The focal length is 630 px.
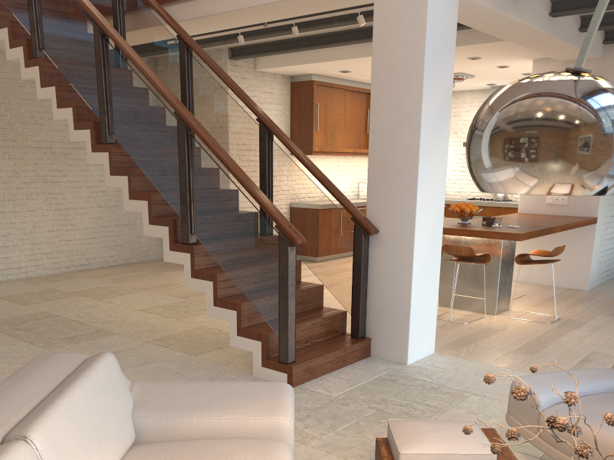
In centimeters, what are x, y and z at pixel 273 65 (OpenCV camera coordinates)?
(-48, -226, 924)

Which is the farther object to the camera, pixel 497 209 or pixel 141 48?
pixel 497 209

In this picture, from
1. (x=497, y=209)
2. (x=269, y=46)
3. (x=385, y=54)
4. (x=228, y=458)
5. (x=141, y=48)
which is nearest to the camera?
(x=228, y=458)

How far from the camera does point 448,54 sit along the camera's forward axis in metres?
4.89

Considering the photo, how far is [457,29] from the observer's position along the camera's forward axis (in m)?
7.02

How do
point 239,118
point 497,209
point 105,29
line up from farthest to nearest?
point 497,209
point 239,118
point 105,29

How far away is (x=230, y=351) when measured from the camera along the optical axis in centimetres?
519

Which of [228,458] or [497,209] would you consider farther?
[497,209]

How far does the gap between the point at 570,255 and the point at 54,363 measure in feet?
23.4

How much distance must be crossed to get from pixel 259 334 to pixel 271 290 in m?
0.34

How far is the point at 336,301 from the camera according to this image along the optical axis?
7216 mm

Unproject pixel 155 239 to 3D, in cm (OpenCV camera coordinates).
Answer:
(-243, 15, 1011)

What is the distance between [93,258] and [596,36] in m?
7.09

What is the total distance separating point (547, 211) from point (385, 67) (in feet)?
14.4

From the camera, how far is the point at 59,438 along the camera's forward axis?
6.33 ft

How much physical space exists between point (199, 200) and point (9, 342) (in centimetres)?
222

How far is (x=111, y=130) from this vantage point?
5452 millimetres

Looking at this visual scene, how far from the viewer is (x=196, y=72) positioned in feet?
19.8

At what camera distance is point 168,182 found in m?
5.05

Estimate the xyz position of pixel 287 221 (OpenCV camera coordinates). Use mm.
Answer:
(-133, -53, 4330)

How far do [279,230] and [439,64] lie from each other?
172 cm

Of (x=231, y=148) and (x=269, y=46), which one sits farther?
(x=269, y=46)

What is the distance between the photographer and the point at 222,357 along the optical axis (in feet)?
16.5
